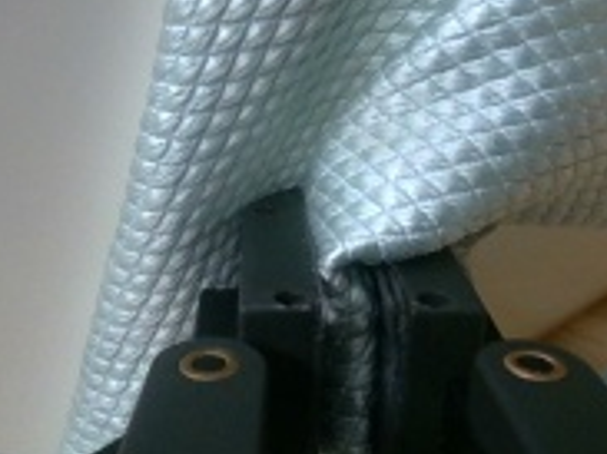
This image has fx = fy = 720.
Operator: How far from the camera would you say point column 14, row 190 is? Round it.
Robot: Relative to the camera, point column 14, row 190 sits at a depth of 9 cm.
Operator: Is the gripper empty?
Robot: No, it's gripping something.
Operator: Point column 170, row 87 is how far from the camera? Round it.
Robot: The camera is separated from point column 170, row 87 by 8 cm.
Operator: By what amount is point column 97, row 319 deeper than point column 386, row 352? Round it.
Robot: With point column 386, row 352 set to zero depth, point column 97, row 319 sits at 2 cm.
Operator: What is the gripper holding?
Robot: A shiny, pale blue quilted material.
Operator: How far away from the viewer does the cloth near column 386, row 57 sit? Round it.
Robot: The cloth near column 386, row 57 has a depth from the camera of 9 cm.
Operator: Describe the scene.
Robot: A black two-jaw gripper is pinching a shiny, pale silvery-blue material with a quilted diamond pattern. The material drapes over and around the jaws. The background is plain, pale grey on the left and tan on the right.
